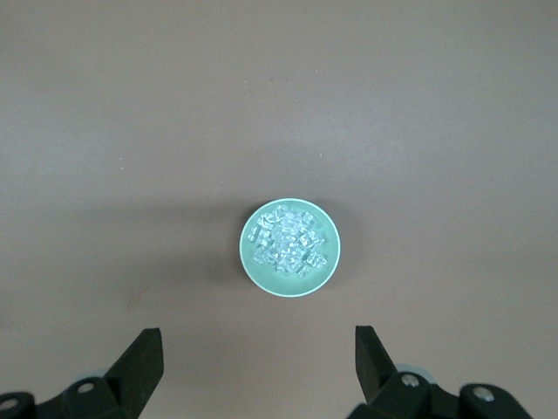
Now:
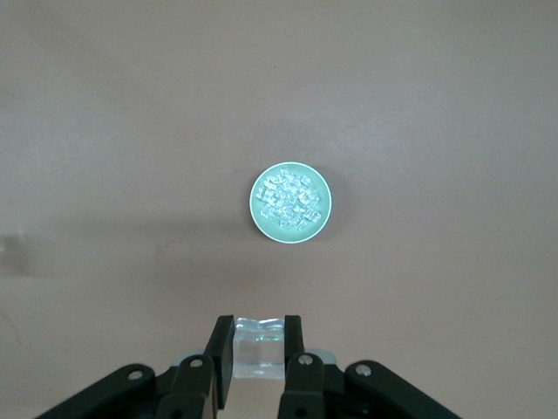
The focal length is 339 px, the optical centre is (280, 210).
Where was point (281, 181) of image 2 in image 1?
[278, 219]
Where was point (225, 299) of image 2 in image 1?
[211, 357]
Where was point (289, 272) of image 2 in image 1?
[287, 325]
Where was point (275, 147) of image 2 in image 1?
[272, 176]
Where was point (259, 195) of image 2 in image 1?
[251, 236]
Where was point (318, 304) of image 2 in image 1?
[323, 362]
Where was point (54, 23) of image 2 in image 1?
[0, 23]
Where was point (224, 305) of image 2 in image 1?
[210, 364]
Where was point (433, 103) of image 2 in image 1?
[464, 124]
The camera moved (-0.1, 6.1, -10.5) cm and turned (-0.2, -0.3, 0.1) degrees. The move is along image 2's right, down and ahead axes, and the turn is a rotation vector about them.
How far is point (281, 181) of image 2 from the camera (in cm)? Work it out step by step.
Match in image 1: (278, 219)
Lens distortion: small
Corrected for the turn = (278, 219) rotated by (0.2, 0.3, -0.1) degrees = (280, 218)
Parallax in y = 218 - 181 = 37 px
Pixels from centre = 218 - 210 = 8 px
Depth = (focal length × move down - pixels from centre × move ahead) / parallax = (339 × 6.1 - 8 × (-10.5)) / 37 = (2067.9 - (-84)) / 37 = 2151.9 / 37 = 58.2 cm
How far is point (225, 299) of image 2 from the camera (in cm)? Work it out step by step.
Match in image 1: (211, 357)
Lens distortion: small
Corrected for the turn = (211, 357) rotated by (0.2, 0.3, -0.1) degrees = (213, 356)
Parallax in y = 356 - 299 = 57 px
Pixels from centre = 356 - 210 = 146 px
Depth = (focal length × move down - pixels from centre × move ahead) / parallax = (339 × 6.1 - 146 × (-10.5)) / 57 = (2067.9 - (-1533)) / 57 = 3600.9 / 57 = 63.2 cm
